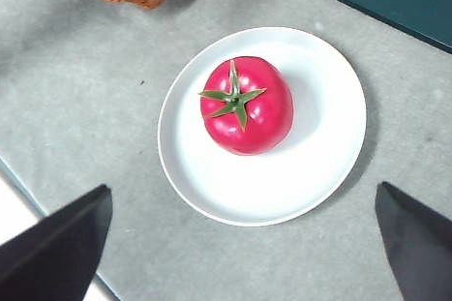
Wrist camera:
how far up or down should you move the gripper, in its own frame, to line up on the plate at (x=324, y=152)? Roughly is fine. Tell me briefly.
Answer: The gripper should go 11 cm down.
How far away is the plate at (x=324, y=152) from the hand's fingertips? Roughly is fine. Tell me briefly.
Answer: Around 25 cm to the plate.
